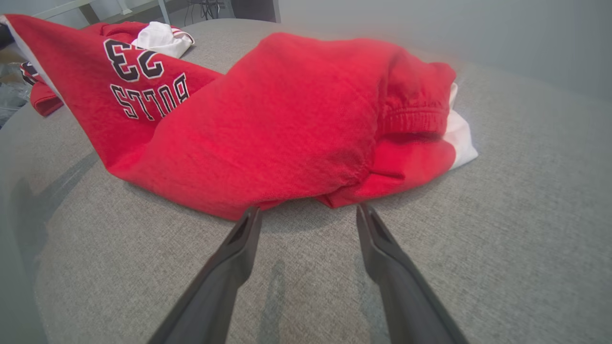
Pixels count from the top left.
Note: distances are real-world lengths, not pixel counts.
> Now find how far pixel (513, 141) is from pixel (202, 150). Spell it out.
Twenty-three centimetres
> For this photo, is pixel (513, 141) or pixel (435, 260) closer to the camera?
Pixel (435, 260)
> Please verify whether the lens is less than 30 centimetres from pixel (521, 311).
Yes
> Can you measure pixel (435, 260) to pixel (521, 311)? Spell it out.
Four centimetres
